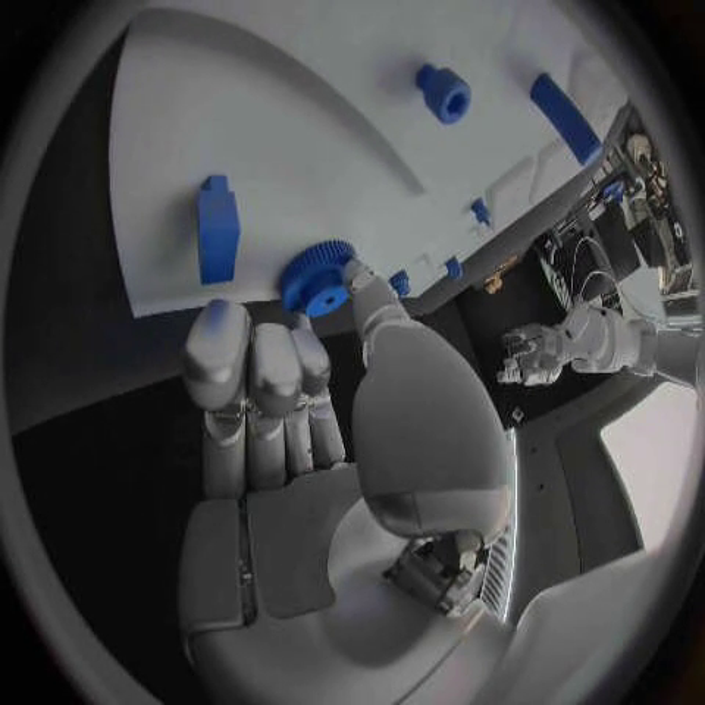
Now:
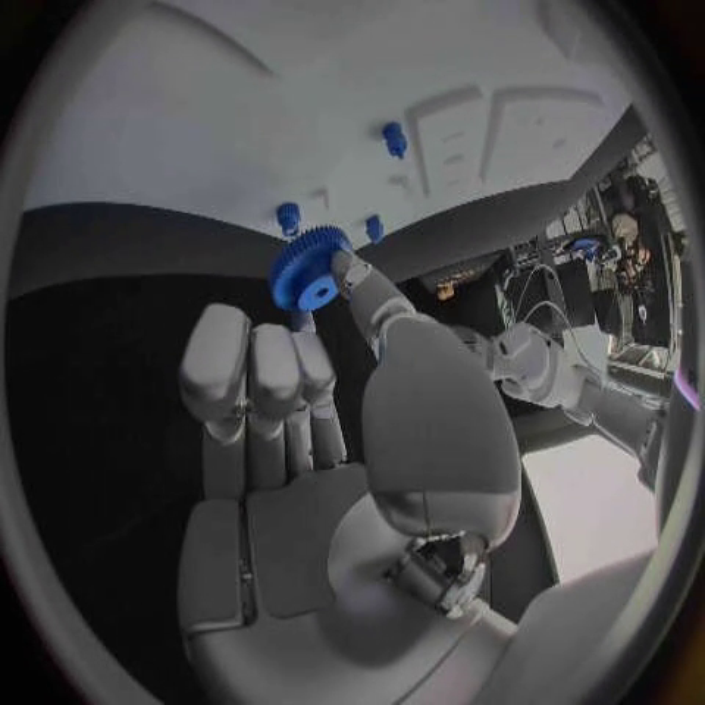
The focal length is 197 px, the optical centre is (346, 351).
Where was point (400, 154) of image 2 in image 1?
[487, 223]
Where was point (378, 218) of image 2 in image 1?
[455, 258]
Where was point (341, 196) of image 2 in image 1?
[434, 253]
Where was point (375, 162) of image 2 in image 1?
[461, 225]
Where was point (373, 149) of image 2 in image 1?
[462, 217]
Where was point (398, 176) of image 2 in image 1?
[473, 227]
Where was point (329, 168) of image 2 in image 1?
[433, 239]
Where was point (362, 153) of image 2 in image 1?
[455, 223]
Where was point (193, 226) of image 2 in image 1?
hidden
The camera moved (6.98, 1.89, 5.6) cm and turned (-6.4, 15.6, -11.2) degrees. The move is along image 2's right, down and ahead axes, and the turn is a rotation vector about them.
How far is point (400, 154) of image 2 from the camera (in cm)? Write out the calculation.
Same point in image 1: (487, 223)
Lens distortion: too large to triangulate
Estimated depth ≈ 10.7 cm
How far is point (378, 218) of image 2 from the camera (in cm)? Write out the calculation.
Same point in image 1: (455, 258)
Lens distortion: too large to triangulate
Estimated depth ≈ 21.8 cm
